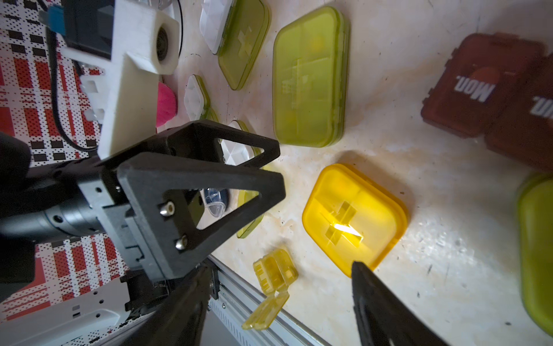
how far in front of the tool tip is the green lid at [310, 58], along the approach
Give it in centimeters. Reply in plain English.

Looking down the gripper's axis, the fingertips are behind the green lid at [310, 58] by 11.3 cm.

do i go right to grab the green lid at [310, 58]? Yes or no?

Yes

